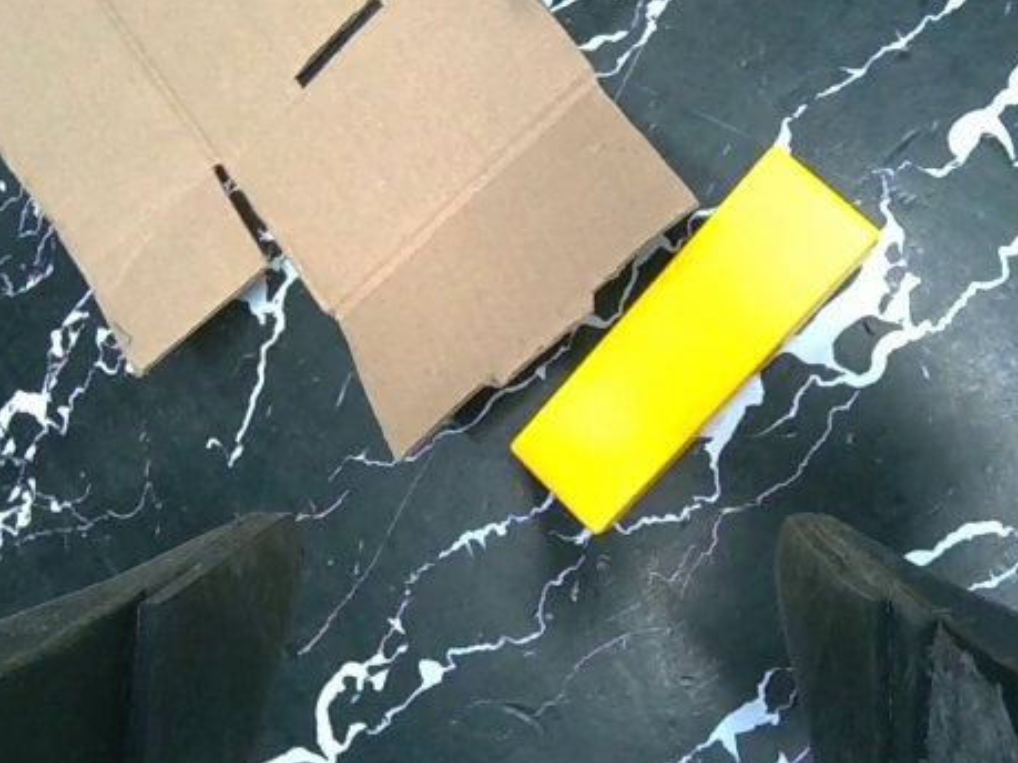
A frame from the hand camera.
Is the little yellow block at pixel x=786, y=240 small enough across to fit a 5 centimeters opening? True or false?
true
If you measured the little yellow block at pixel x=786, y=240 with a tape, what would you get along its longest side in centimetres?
~8.7 centimeters
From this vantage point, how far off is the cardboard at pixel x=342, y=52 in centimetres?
~22.2 centimeters
